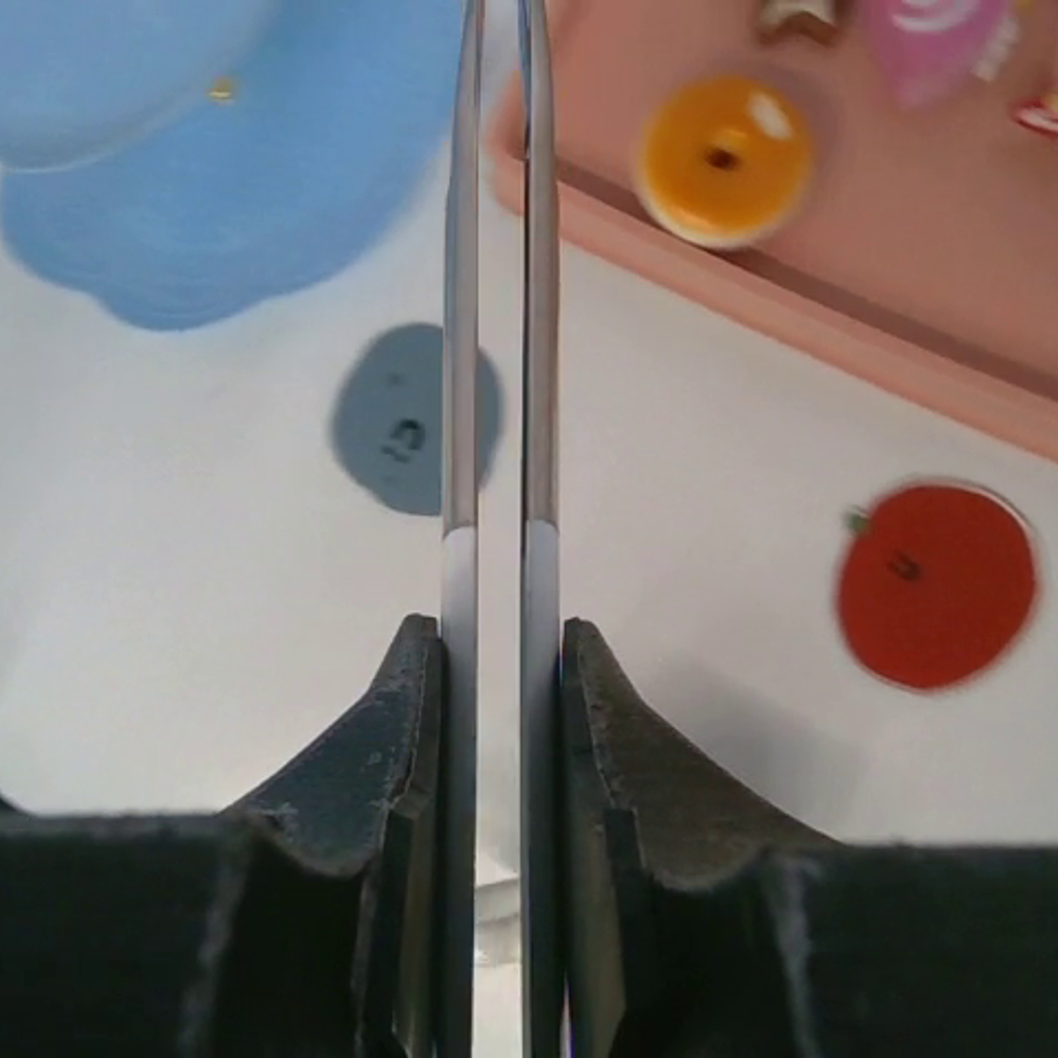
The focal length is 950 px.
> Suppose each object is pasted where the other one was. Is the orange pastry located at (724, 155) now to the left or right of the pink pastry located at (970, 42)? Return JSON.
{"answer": "right"}
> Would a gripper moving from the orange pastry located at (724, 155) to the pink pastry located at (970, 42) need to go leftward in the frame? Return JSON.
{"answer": "no"}
